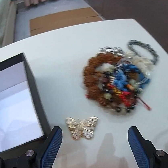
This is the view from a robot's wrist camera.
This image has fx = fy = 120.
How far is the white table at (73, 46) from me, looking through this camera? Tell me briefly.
About 0.234 metres.

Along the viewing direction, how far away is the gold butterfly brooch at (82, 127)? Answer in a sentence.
The depth is 0.157 metres.

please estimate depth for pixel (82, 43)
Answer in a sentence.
Pixel (82, 43) sits about 0.240 metres away.

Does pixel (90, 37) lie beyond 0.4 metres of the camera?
no

